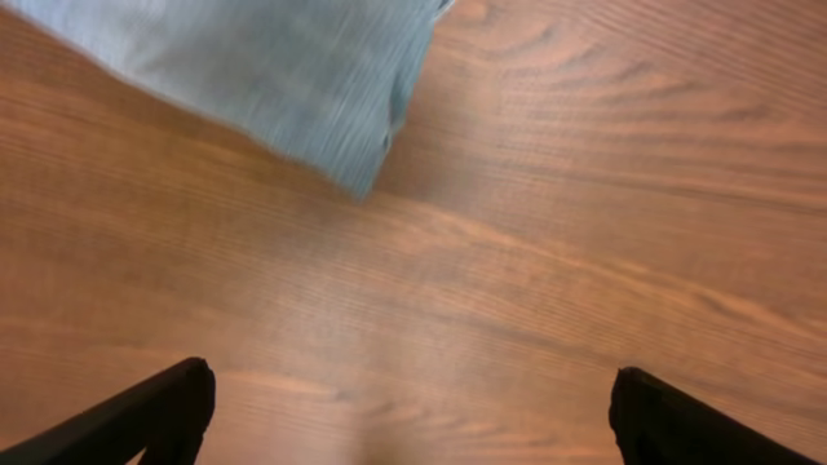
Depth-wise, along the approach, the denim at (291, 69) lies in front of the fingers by 19 centimetres.
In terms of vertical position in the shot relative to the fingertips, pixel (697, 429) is further down.
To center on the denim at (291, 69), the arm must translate left.
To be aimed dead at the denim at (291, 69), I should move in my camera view up.
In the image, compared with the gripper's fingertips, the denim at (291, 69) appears higher.
